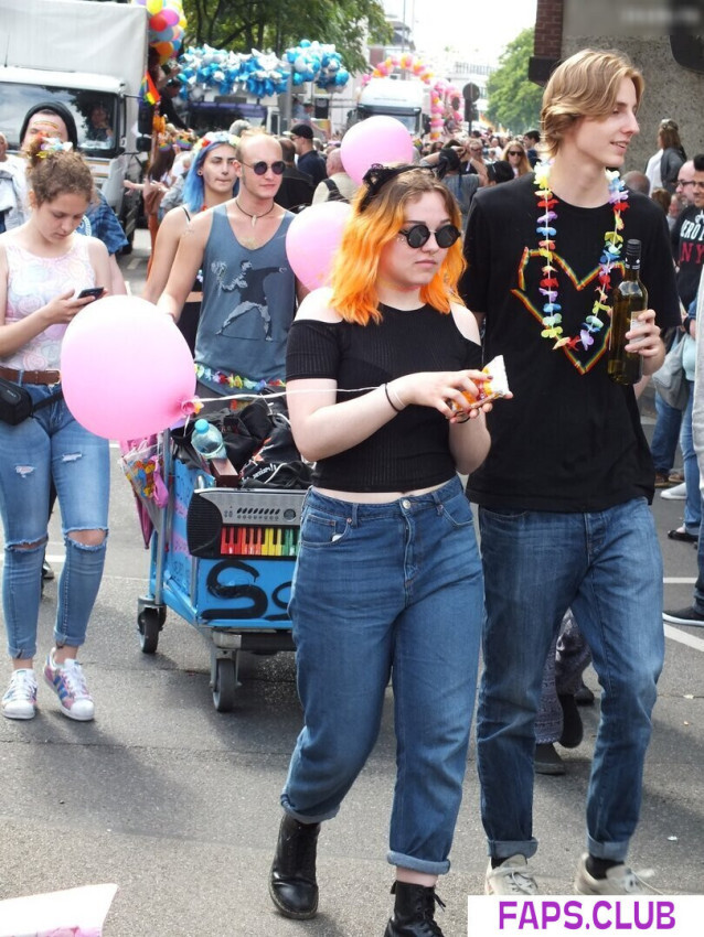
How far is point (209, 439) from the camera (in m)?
5.387
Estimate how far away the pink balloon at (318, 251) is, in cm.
544.9
